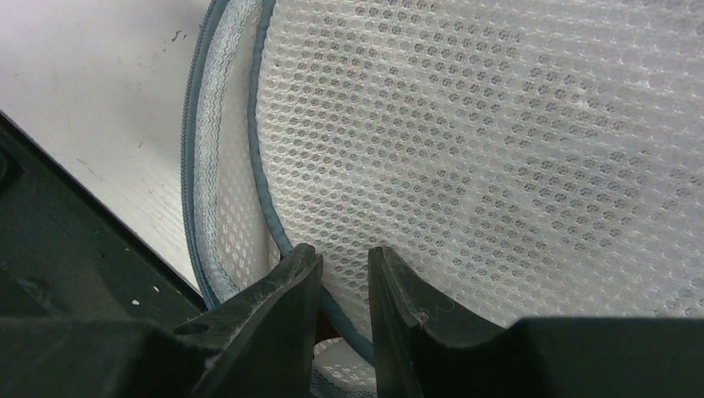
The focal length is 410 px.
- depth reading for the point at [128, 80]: 257 mm.
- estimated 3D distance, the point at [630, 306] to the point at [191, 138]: 138 mm.
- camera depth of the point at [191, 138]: 122 mm.
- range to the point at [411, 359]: 65 mm.
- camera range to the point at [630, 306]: 118 mm.
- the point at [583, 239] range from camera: 119 mm.
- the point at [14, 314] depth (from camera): 244 mm.
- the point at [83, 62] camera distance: 260 mm.
